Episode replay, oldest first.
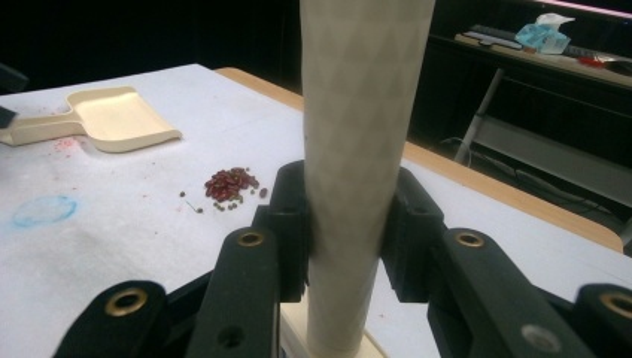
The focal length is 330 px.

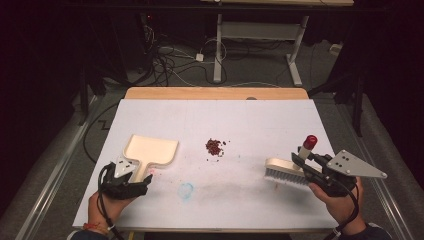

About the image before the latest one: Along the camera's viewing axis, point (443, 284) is 7.1 centimetres out.
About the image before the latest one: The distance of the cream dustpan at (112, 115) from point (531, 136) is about 165.6 centimetres.
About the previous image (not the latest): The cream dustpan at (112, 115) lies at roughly 47.3 centimetres from the camera.
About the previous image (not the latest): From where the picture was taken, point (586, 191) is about 162.3 centimetres away.
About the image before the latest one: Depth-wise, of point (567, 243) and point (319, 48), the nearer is point (319, 48).
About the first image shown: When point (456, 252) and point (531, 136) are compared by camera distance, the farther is point (531, 136).
